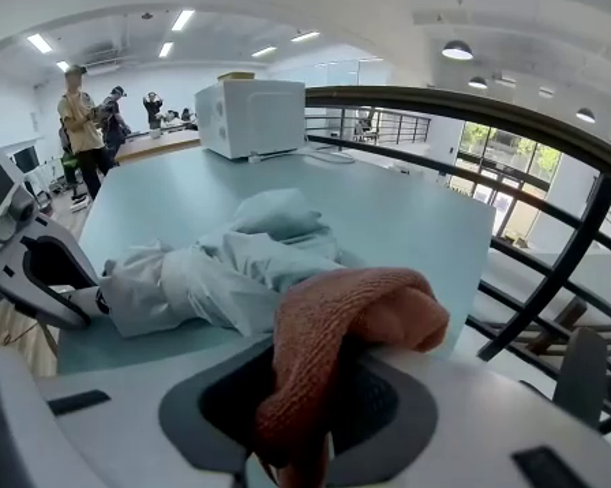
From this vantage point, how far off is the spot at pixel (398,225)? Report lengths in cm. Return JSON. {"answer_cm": 32.5}
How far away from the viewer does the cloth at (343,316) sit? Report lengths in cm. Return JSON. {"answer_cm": 7.6}
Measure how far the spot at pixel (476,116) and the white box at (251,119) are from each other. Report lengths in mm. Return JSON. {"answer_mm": 674}
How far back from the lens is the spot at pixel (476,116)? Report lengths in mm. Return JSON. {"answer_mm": 428}
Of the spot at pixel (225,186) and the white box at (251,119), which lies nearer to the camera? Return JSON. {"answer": "spot at pixel (225,186)"}
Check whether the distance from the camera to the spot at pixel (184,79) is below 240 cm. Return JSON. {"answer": false}
